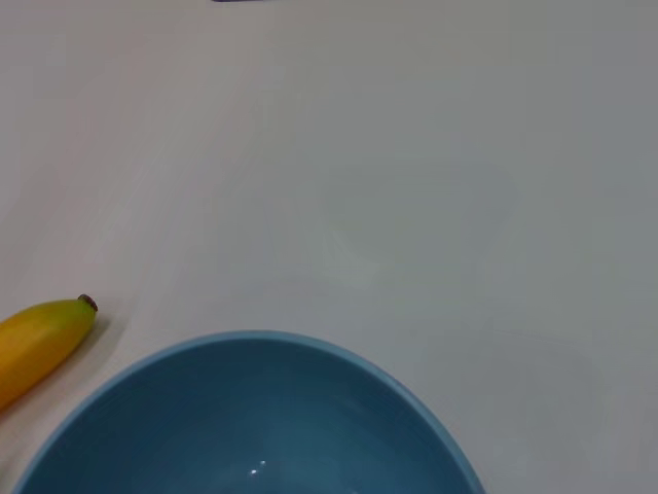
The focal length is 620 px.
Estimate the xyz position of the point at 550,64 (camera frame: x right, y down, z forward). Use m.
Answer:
(0.123, -0.106, 0.360)

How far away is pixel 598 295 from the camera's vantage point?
0.900 feet

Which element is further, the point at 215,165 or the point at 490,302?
the point at 215,165

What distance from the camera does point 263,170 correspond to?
15.06 inches

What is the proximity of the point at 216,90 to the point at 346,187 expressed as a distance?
0.495ft

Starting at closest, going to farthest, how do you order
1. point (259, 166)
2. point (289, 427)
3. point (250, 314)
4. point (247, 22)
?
point (289, 427)
point (250, 314)
point (259, 166)
point (247, 22)

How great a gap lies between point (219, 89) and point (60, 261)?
0.160m

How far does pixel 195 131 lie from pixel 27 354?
181mm

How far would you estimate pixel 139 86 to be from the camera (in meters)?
0.476

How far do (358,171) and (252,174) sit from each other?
69 millimetres

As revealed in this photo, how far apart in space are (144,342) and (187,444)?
0.352 ft

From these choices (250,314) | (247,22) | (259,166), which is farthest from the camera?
(247,22)

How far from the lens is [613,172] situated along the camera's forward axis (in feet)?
1.009

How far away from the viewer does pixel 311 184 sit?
364mm

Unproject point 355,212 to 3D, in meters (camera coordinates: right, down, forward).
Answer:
(0.011, -0.020, 0.342)

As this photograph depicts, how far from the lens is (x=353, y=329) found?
30.1 cm

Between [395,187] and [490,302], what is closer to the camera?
[490,302]

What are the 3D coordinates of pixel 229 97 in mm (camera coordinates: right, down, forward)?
(-74, -105, 436)

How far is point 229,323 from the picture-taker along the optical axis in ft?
1.066

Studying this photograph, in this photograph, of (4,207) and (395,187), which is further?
(4,207)

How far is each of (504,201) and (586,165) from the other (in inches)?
1.73

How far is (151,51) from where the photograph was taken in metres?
0.499

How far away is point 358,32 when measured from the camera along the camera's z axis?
433mm
